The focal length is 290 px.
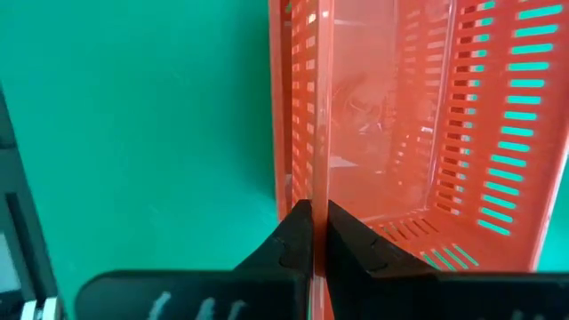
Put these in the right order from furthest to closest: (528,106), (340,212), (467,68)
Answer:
1. (467,68)
2. (528,106)
3. (340,212)

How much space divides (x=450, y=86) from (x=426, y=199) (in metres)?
0.078

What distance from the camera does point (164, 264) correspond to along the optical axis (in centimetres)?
20.4

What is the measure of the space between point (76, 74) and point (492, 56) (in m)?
0.235

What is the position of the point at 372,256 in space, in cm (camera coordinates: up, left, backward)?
(-2.1, -1.9, -6.3)

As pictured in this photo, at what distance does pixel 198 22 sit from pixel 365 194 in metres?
0.153

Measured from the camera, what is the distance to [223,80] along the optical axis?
0.595ft

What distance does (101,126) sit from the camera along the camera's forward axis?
0.170 m

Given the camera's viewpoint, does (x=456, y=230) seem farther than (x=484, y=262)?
Yes

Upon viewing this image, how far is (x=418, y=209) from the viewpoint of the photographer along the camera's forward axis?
20.3cm

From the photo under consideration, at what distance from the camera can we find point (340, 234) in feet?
0.247

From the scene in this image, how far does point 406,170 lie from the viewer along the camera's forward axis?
0.651 ft

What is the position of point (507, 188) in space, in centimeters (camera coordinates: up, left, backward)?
(-1.6, -12.5, -15.9)

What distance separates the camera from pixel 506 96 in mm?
155

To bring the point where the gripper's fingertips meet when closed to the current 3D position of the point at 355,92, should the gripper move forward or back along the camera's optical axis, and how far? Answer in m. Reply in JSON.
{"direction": "forward", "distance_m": 0.070}

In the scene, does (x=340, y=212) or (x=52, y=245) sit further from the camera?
(x=52, y=245)

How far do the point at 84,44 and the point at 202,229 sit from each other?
0.440 feet

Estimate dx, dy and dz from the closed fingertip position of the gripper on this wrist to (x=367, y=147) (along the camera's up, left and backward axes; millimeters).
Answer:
(27, -44, -81)

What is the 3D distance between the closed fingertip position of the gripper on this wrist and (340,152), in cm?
8.5

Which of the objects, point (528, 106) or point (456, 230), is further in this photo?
point (456, 230)

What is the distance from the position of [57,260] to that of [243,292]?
0.699ft

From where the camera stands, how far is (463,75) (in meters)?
0.176

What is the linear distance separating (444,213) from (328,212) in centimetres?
14.1

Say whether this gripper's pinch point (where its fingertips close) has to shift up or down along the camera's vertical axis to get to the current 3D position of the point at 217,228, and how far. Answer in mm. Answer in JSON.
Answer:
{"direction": "down", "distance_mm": 31}

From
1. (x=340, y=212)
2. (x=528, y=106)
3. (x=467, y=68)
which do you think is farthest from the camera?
(x=467, y=68)

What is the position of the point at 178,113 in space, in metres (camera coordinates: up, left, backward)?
(0.029, 0.068, -0.180)

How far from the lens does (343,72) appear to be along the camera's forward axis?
17.4 cm
